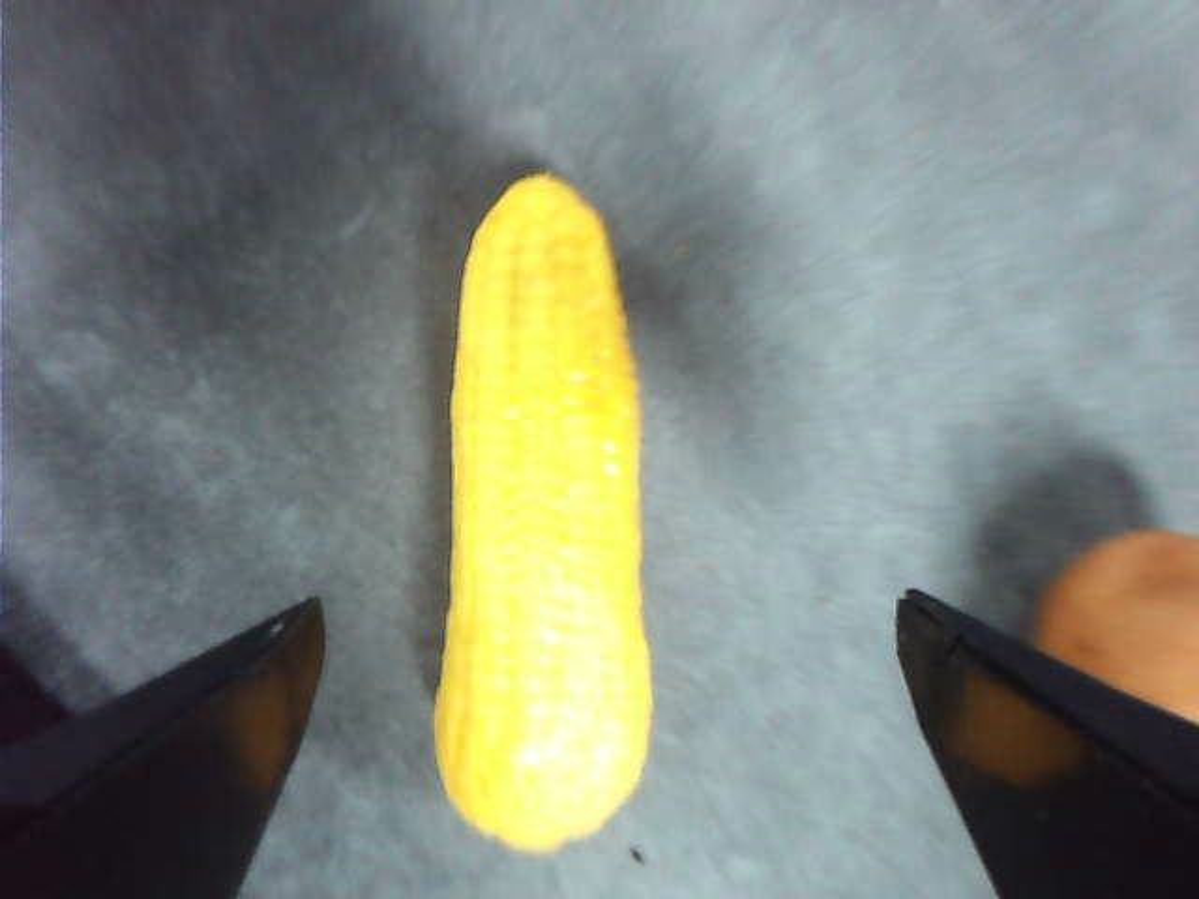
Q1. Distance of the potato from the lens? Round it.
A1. 7 inches.

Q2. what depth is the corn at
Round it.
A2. 7 inches.

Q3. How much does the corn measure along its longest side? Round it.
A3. 5 inches.

